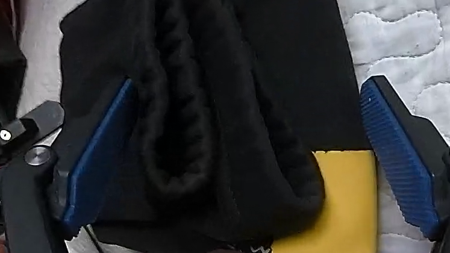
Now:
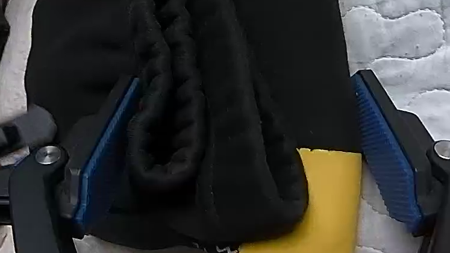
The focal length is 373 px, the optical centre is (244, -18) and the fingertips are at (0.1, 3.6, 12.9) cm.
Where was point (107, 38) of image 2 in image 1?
[121, 68]
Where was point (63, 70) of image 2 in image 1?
[86, 102]
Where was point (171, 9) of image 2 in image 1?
[175, 35]
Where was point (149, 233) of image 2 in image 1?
[180, 241]
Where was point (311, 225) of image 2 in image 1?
[331, 218]
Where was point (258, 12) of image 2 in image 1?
[269, 30]
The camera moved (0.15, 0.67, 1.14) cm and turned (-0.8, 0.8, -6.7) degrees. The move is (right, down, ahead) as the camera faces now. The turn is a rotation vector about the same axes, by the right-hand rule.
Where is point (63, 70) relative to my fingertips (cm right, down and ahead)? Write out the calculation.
In image 1: (86, 102)
Lens distortion: too large to triangulate
Depth ≈ 14.9 cm
Right of the camera ≈ -8.1 cm
Down from the camera ≈ 4.0 cm
From the fingertips = (right, down, depth) - fingertips = (-8.1, 4.0, 14.9) - (0.1, 3.6, 12.9) = (-8.2, 0.4, 2.0) cm
If I closed now, would that point be between the fingertips? no
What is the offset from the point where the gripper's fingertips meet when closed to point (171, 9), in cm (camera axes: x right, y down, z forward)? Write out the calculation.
In image 1: (175, 35)
Lens distortion: too large to triangulate
Depth ≈ 11.4 cm
Right of the camera = (x - centre x) * depth / focal length = (171 - 244) * 11.4 / 373 = -2.2 cm
Down from the camera = (y - centre y) * depth / focal length = (9 - (-18)) * 11.4 / 373 = 0.8 cm
From the fingertips = (right, down, depth) - fingertips = (-2.2, 0.8, 11.4) - (0.1, 3.6, 12.9) = (-2.3, -2.8, -1.5) cm
If I closed now, would that point be between the fingertips? no
